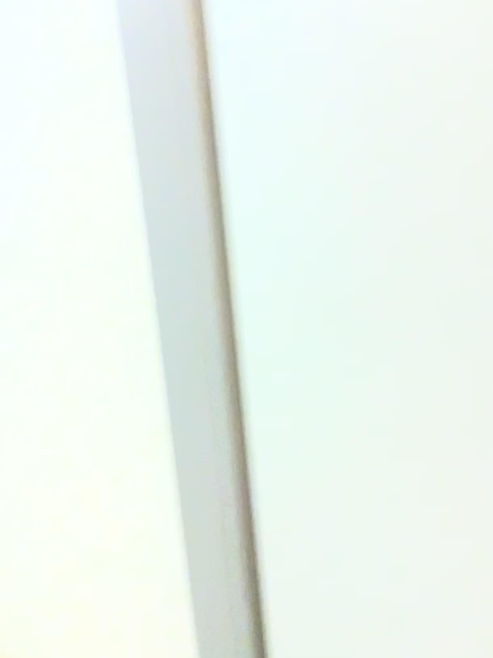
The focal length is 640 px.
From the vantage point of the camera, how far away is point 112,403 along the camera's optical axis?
1.05 meters

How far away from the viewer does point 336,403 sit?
1.54ft

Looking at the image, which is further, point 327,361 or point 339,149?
point 327,361

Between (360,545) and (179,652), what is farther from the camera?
(179,652)

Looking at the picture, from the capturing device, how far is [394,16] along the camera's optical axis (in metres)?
0.33

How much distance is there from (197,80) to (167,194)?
0.48ft

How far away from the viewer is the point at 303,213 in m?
0.47

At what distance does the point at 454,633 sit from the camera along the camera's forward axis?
0.39m

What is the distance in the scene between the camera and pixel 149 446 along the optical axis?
1.01 meters

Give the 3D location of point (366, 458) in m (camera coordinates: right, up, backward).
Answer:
(0.08, -0.09, -0.44)

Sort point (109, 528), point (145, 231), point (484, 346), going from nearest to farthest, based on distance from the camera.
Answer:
point (484, 346) → point (145, 231) → point (109, 528)

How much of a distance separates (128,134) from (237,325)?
10.2 inches

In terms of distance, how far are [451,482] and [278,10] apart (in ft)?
1.08

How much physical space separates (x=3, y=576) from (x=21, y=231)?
0.98 metres

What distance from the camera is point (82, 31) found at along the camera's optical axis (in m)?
0.86

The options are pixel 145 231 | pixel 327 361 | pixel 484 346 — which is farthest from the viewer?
pixel 145 231

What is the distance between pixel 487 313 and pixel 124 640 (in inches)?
46.0

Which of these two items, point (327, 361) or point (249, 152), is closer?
point (327, 361)

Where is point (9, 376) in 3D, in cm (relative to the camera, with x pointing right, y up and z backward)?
(-48, -10, -130)

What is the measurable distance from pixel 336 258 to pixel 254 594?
46 centimetres

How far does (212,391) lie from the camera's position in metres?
0.72

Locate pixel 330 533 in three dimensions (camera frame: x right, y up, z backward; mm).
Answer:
(67, -163, -520)

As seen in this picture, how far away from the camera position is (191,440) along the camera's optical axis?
0.78 m
